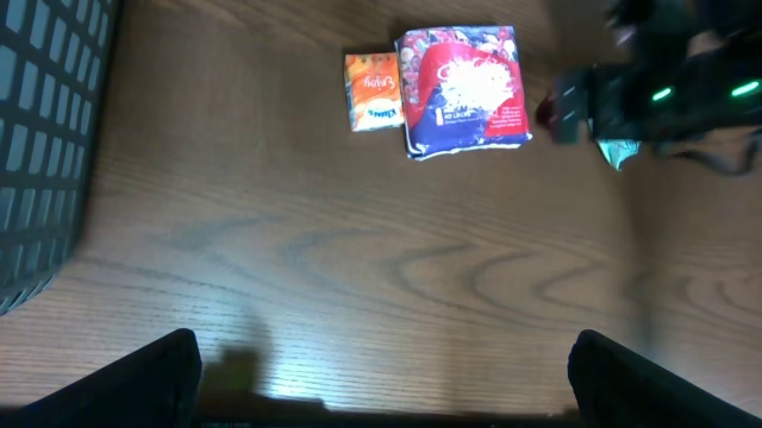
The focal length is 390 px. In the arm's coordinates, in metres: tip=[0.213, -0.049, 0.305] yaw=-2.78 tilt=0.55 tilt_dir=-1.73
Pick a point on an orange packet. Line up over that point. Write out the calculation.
Orange packet: pixel (372, 70)
Going straight down, the gripper lands at: (293, 249)
Error right in the image ~ 0.073 m
Error up in the image ~ 0.182 m
Image right, in the arm's axes = (cos(yaw), sin(yaw)) = (cos(-2.78), sin(-2.78)) = (-0.935, -0.354)
Image up, in the arm's axes = (-sin(yaw), cos(yaw)) = (0.354, -0.935)
Move = error right * image right + error up * image up = 0.073 * (-0.935, -0.354) + 0.182 * (0.354, -0.935) = (-0.004, -0.196) m
New position = tip + move = (0.213, -0.049) + (-0.004, -0.196) = (0.209, -0.245) m
Distance to move = sqrt((-0.004)**2 + (-0.196)**2) = 0.196 m
Already lined up (within 0.02 m)? 0.196 >= 0.02, so no
